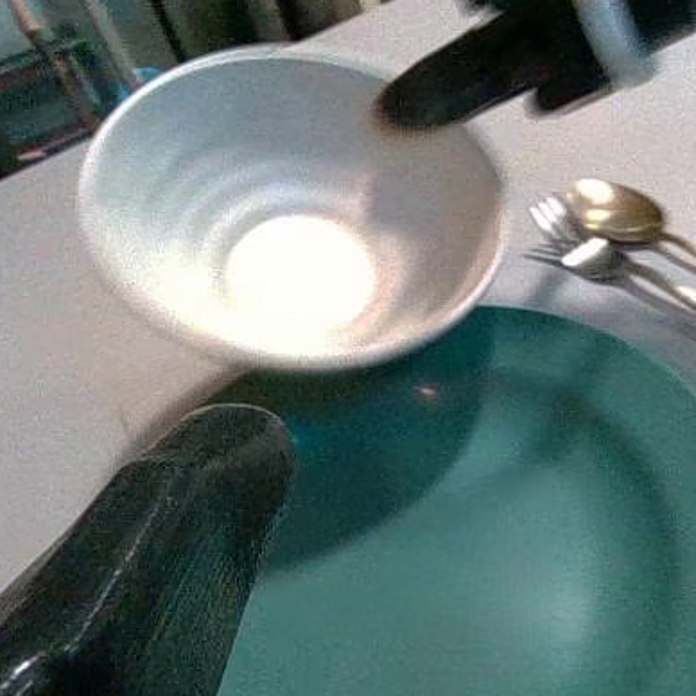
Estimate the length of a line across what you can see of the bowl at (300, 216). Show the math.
Actual size ≈ 14.9 cm
Edges: (105, 123), (476, 300)
Apparent size = √((476 − 105)² + (300 − 123)²) = 411 px
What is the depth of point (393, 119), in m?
0.295
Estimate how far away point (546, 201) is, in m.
0.391
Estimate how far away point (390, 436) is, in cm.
28.5
